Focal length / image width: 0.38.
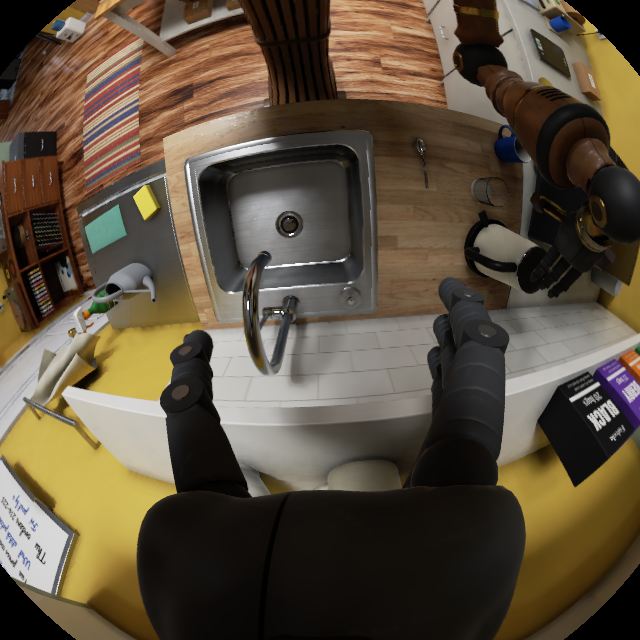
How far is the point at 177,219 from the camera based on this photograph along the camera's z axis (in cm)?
56.1

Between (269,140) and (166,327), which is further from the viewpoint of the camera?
(166,327)

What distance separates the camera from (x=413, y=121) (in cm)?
43.5

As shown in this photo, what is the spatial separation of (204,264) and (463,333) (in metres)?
0.690

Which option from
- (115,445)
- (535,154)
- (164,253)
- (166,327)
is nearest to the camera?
(535,154)

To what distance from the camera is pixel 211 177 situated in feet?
1.848

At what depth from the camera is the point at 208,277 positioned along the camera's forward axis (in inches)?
25.44

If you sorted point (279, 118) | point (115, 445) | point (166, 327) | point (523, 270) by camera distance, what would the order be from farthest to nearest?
point (166, 327) → point (279, 118) → point (523, 270) → point (115, 445)

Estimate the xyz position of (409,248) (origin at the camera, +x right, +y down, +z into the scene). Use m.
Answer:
(0.242, -0.194, 0.607)

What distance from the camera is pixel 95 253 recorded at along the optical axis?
0.643 meters

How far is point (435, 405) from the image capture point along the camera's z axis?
10.5 centimetres

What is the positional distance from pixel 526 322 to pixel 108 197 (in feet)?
4.963

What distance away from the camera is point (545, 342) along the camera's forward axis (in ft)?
1.637

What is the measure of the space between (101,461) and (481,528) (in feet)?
1.982

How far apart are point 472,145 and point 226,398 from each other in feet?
2.921

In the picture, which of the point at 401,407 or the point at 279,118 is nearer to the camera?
the point at 401,407

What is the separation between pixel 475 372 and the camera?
5.3cm

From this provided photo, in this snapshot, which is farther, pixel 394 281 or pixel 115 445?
pixel 394 281

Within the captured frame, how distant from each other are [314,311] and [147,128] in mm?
1815

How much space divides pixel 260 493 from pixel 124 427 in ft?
0.608

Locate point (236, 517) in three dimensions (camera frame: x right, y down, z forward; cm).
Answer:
(-1.3, 3.1, 2.8)

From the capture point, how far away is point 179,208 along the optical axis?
54.6 centimetres

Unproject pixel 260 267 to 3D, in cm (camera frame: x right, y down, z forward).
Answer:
(-9.0, -7.9, 35.3)
